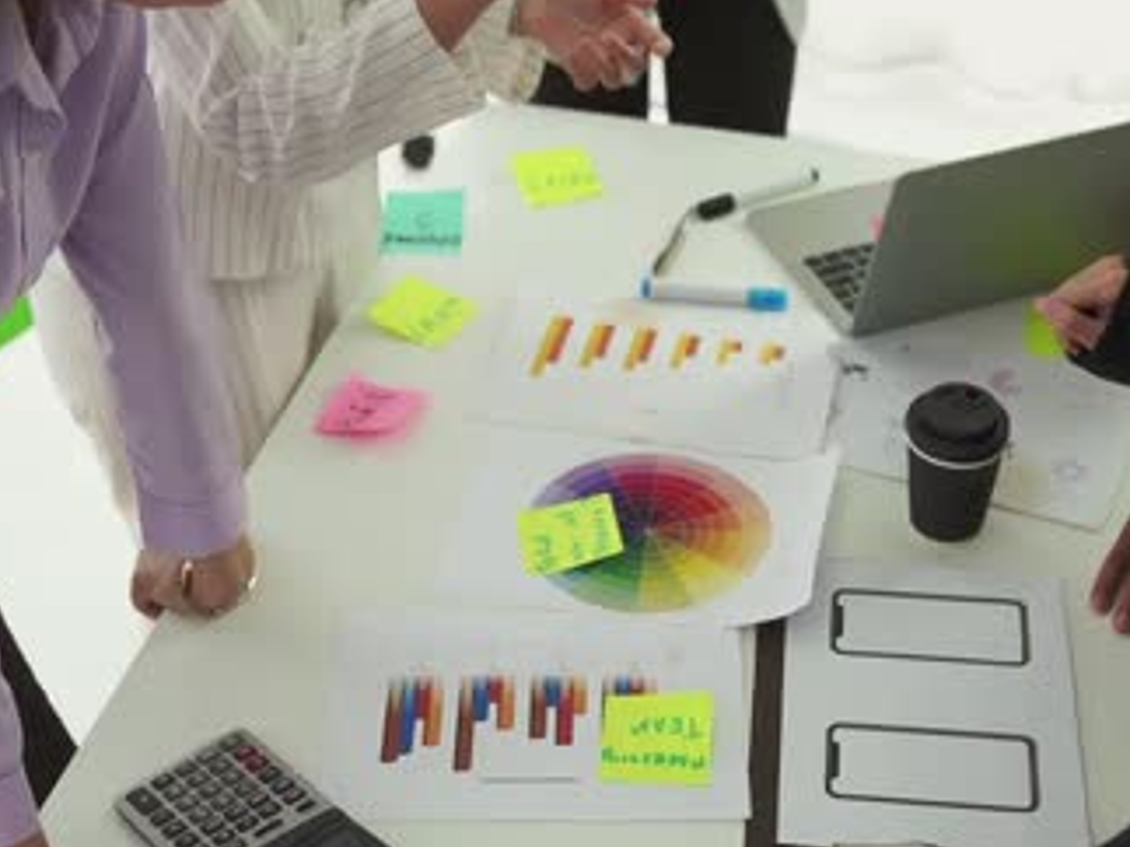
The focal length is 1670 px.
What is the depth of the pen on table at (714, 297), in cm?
161.5
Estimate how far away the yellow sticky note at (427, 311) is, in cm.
156.5
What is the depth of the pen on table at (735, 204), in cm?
174.4
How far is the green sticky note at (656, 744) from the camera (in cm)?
118.4
